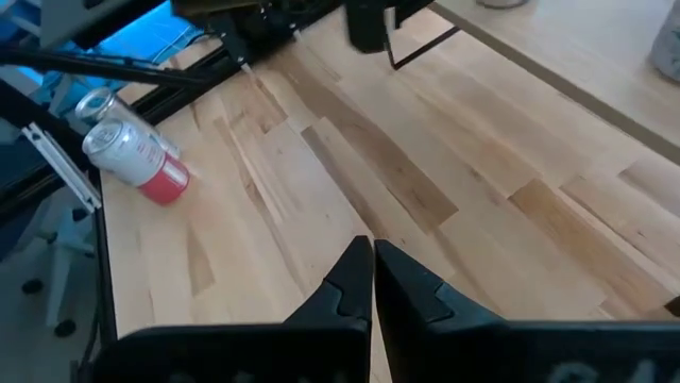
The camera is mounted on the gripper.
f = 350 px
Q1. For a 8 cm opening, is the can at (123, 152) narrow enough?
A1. yes

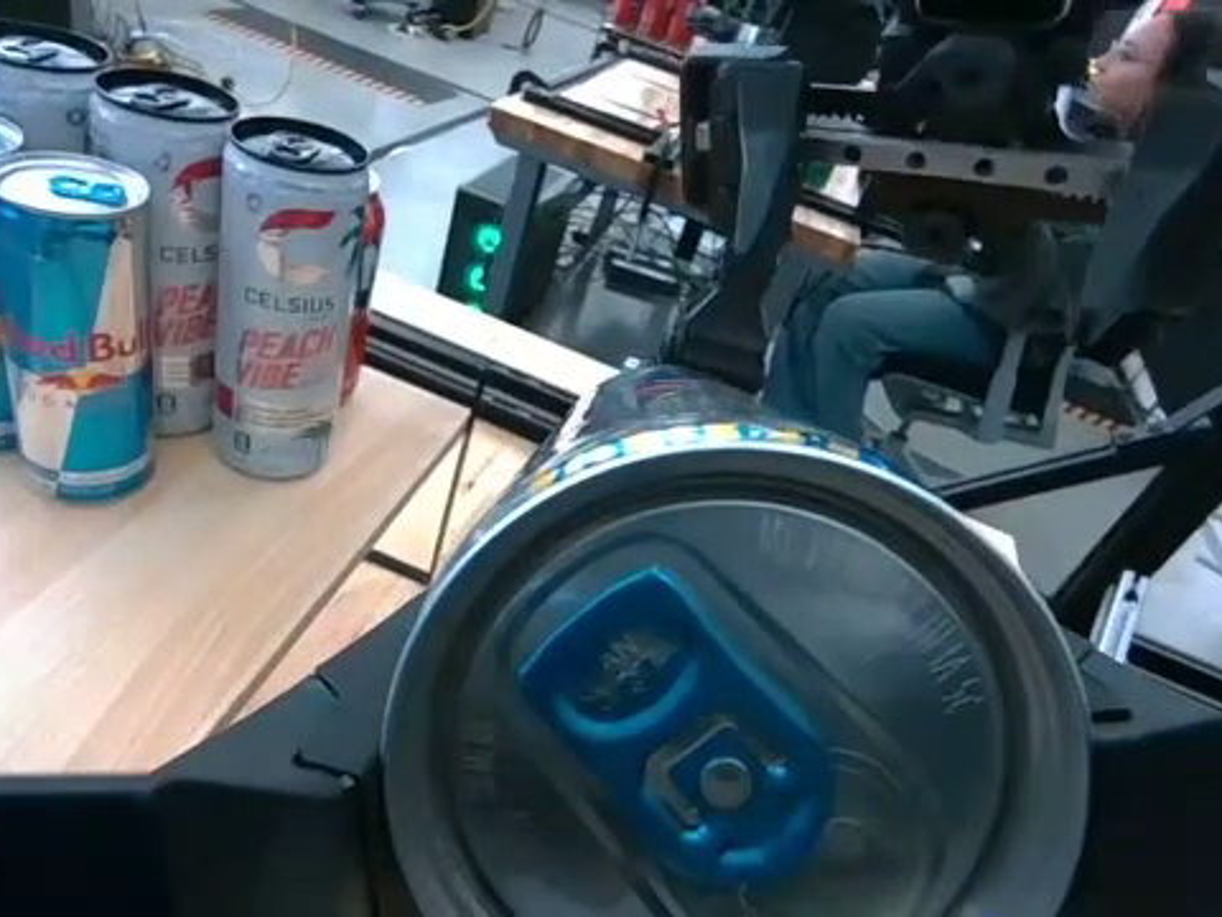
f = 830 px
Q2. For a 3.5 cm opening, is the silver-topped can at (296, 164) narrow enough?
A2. no

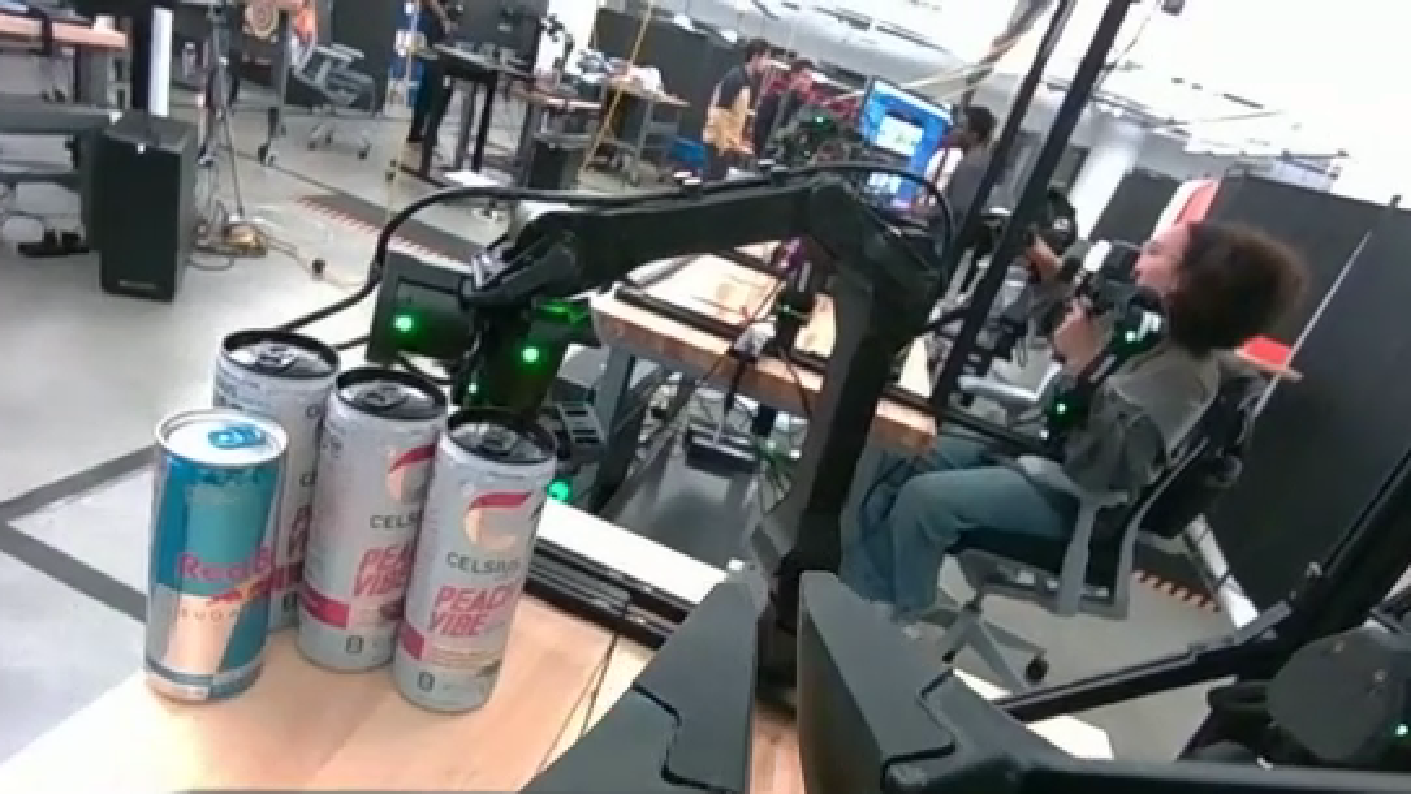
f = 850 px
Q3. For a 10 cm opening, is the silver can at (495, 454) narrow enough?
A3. yes

